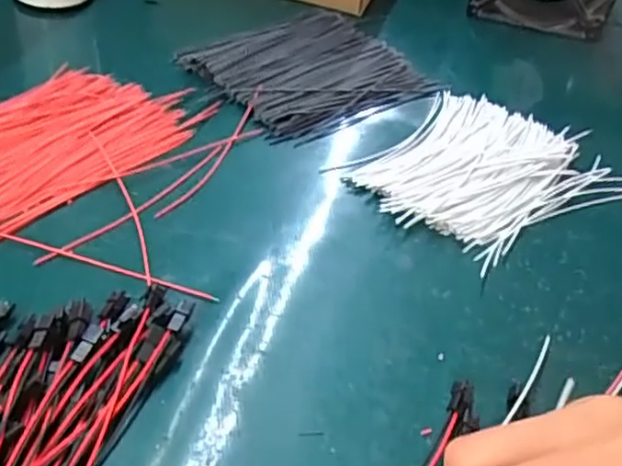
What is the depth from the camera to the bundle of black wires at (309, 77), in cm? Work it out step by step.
Opposite edges: (175, 57), (442, 88)
Physical size across the view ≈ 20.3 cm
Size in pixels = √((442 - 175)² + (88 - 57)²) = 269 px
Focal length ≈ 670 px
Distance from the camera = focal length · physical size / size in pixels = 670 · 20.3 / 269 = 50.6 cm
